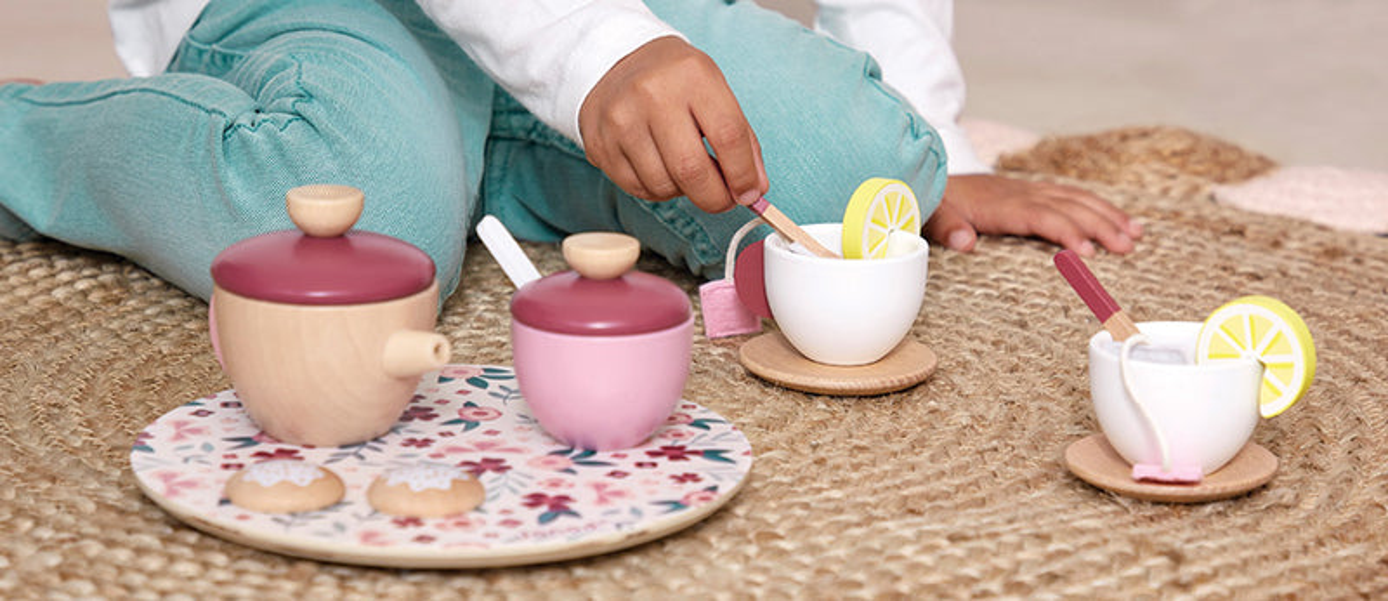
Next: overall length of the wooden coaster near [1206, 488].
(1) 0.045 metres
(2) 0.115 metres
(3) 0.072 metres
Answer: (3) 0.072 metres
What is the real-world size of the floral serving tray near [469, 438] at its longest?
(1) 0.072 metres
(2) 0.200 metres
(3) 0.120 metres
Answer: (2) 0.200 metres
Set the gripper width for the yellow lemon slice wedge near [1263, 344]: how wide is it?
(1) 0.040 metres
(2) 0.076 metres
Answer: (1) 0.040 metres
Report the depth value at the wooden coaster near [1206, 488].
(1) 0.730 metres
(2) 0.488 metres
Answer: (1) 0.730 metres
